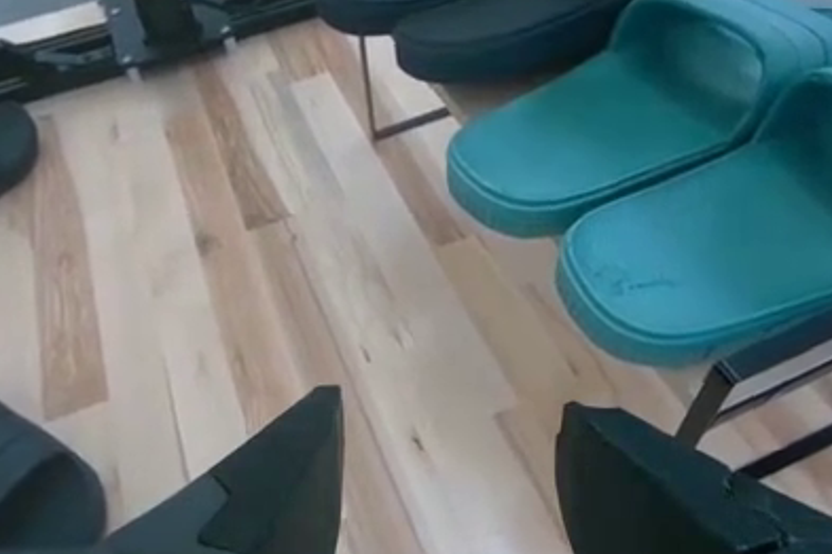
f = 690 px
The sideways correction needed to align the end effector with the dark slide at pixel (x=534, y=24) is 0.08 metres right.
To center on the teal slide at pixel (x=665, y=100), the arm must translate right.
In image space, the end effector points at the teal slide at pixel (x=665, y=100) after moving up.
For the fingertips to be even with the dark slide at pixel (x=534, y=24), the arm must advance 0.35 metres.
